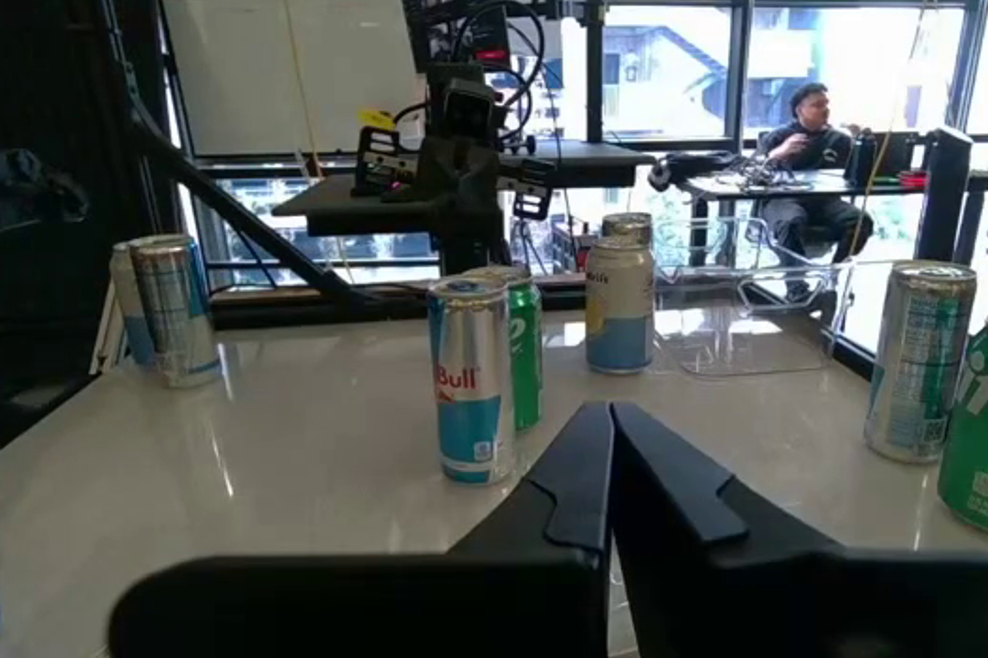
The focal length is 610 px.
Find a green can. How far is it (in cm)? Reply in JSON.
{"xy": [531, 414], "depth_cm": 48.1}
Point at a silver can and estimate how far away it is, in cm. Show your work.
Pixel: (166, 262)
Opposite edges: (160, 235), (195, 384)
Span in the image = sqrt((195 - 160)**2 + (384 - 235)**2) = 153 px
Physical span ~ 13.8 cm
Distance = focal length * physical span / span in the image = 610 * 13.8 / 153 = 55.0 cm
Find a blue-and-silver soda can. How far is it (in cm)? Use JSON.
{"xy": [467, 299], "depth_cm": 37.1}
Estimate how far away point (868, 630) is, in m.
0.04
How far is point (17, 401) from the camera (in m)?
0.54
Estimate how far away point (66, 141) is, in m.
0.64
